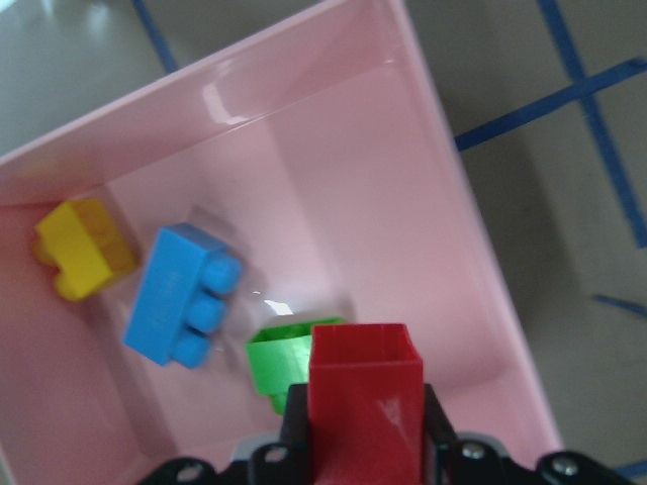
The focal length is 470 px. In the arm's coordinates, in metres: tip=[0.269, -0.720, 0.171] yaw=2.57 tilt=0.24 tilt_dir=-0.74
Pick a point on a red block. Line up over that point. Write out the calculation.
Red block: pixel (365, 388)
Where the gripper would land: (360, 411)
Gap right in the image ≈ 0.007 m
Gap up in the image ≈ 0.021 m
Image right, in the arm's axes = (cos(yaw), sin(yaw)) = (cos(2.57), sin(2.57)) = (-0.841, 0.541)
Image up, in the arm's axes = (-sin(yaw), cos(yaw)) = (-0.541, -0.841)
Move = gap right × image right + gap up × image up = 0.007 × (-0.841, 0.541) + 0.021 × (-0.541, -0.841) = (-0.017, -0.014) m
Goal = tip + move = (0.269, -0.720) + (-0.017, -0.014) = (0.252, -0.734) m
Distance to move = √((-0.017)² + (-0.014)²) = 0.022 m
Lined up before the move (within 0.02 m)? 0.022 ≥ 0.02, so no
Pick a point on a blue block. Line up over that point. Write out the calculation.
Blue block: pixel (178, 307)
Where the gripper would land: (360, 411)
Gap right in the image ≈ -0.149 m
Gap up in the image ≈ 0.004 m
Image right, in the arm's axes = (cos(yaw), sin(yaw)) = (cos(2.57), sin(2.57)) = (-0.841, 0.541)
Image up, in the arm's axes = (-sin(yaw), cos(yaw)) = (-0.541, -0.841)
Move = gap right × image right + gap up × image up = -0.149 × (-0.841, 0.541) + 0.004 × (-0.541, -0.841) = (0.123, -0.084) m
Goal = tip + move = (0.269, -0.720) + (0.123, -0.084) = (0.392, -0.804) m
Distance to move = √(0.123² + (-0.084)²) = 0.149 m
Lined up before the move (within 0.02 m)? 0.149 ≥ 0.02, so no
